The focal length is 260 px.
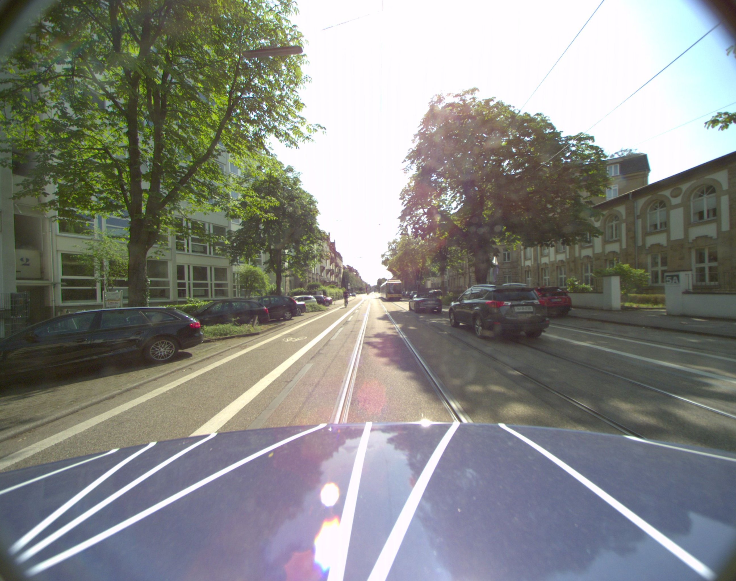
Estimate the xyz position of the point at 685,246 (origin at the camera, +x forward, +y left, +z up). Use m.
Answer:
(15.66, -19.14, 2.86)

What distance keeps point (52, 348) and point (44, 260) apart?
46.2 feet

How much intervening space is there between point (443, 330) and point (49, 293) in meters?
19.8

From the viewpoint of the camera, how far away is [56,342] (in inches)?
241

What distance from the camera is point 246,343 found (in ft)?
29.9

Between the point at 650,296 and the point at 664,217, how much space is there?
6.28 m

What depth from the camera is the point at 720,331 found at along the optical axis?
26.9 feet

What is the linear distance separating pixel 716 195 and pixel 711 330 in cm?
1182

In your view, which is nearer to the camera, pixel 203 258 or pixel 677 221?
pixel 677 221

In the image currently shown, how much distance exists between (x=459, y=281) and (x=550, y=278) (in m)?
29.0

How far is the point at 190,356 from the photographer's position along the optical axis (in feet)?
24.9

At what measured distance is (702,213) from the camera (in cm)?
1495

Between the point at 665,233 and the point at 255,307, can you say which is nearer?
the point at 255,307

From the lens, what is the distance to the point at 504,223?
1737cm

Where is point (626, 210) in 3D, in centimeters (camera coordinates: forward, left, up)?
(1917, -1904, 616)

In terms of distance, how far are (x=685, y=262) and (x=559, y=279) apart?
35.7 ft

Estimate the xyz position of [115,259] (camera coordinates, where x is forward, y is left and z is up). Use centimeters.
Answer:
(1324, 1300, 172)

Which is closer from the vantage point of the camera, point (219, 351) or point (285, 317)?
point (219, 351)

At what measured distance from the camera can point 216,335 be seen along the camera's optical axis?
9.67 metres

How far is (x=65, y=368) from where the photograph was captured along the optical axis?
16.9ft

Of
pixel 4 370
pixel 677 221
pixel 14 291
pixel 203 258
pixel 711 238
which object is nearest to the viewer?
pixel 4 370

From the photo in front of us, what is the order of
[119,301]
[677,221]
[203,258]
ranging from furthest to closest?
[203,258]
[677,221]
[119,301]

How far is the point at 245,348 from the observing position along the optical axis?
856cm
